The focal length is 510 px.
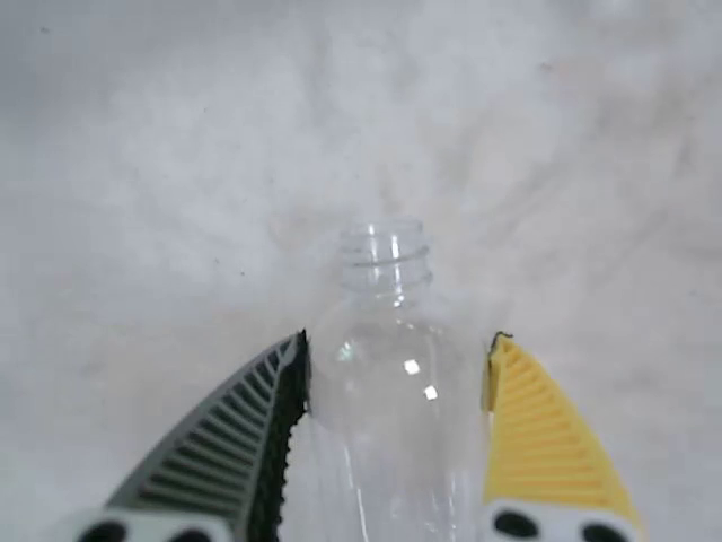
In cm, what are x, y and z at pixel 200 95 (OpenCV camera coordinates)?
(-4.1, -4.5, 12.9)

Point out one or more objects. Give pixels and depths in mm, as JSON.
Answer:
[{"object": "uncapped bottle", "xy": [389, 405], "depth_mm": 132}]

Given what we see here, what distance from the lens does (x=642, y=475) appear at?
5.46 inches

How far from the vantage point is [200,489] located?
82mm

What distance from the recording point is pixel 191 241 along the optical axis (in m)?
0.137

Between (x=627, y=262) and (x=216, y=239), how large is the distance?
0.106 meters

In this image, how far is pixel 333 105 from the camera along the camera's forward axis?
0.127 meters

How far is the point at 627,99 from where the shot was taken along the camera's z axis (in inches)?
4.73

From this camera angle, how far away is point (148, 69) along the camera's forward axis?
129 mm

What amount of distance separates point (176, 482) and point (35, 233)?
9.5 centimetres

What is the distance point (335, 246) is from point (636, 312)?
0.079 metres

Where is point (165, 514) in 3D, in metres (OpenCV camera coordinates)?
(-0.029, 0.036, 0.075)

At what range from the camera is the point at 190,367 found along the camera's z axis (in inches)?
5.69

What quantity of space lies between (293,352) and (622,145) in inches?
3.65

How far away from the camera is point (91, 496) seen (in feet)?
0.513
